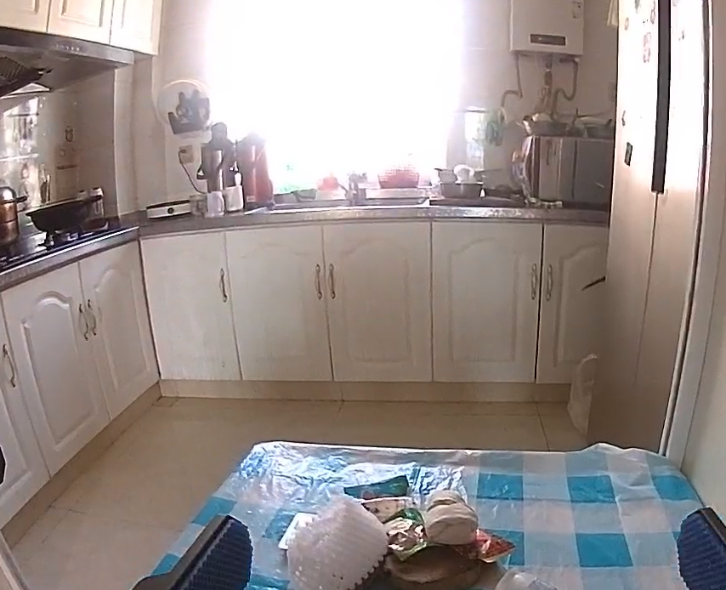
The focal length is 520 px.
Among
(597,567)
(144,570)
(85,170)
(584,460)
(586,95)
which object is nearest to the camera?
(597,567)

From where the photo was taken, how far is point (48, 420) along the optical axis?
1.51 meters

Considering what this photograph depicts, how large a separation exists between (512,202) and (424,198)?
0.37 m

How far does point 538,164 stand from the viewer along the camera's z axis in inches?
74.48

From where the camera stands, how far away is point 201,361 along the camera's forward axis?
219.0 cm

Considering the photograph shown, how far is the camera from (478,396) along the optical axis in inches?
79.31

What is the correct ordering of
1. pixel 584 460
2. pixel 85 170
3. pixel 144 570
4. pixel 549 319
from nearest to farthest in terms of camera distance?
pixel 584 460
pixel 144 570
pixel 549 319
pixel 85 170

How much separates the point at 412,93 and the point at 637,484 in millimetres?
2126

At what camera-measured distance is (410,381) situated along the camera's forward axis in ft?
6.71

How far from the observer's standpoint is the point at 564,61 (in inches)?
81.38

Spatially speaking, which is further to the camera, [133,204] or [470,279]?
[133,204]

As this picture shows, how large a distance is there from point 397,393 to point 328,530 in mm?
1687

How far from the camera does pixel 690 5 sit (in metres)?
0.78

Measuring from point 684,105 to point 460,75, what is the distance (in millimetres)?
1500

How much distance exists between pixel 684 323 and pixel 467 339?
1418 millimetres

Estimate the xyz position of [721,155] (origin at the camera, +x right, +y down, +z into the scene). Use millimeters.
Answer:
(390, -175, 477)

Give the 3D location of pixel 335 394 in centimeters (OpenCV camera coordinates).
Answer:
(-11.7, 40.2, 211.5)

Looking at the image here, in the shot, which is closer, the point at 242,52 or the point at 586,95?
the point at 586,95

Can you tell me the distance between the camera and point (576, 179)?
1879 millimetres

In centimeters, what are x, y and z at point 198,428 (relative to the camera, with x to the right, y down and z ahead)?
(-66.9, 50.3, 196.9)

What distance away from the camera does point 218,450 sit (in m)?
1.81

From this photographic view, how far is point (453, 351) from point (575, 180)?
824mm

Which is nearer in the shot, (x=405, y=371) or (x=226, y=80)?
(x=405, y=371)
